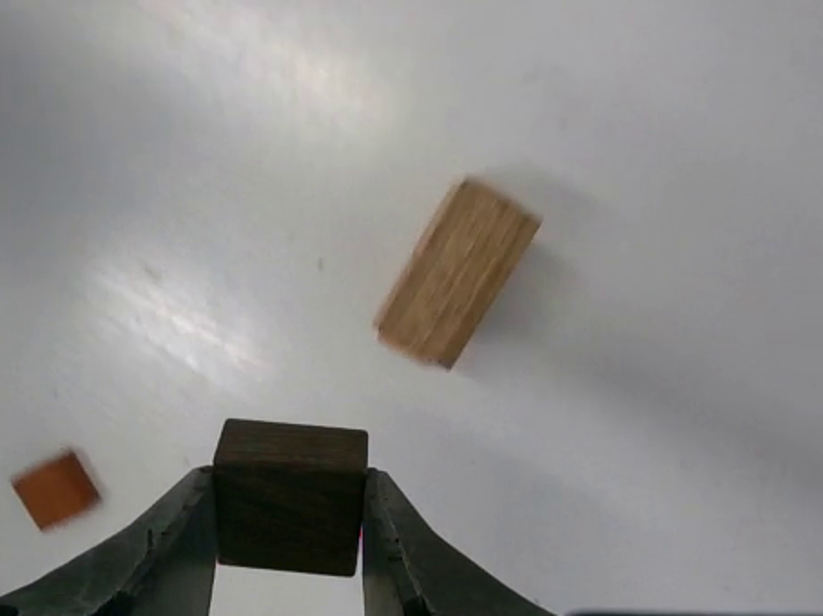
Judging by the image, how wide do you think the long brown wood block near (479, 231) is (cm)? My estimate is 3.1 cm.
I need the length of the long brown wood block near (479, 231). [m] Around 0.061 m, longest side.
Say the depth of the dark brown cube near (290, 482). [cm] The depth is 13.9 cm.
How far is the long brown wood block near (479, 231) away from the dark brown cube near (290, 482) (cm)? roughly 13.5 cm
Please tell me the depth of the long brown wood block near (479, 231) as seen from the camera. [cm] Roughly 23.6 cm.
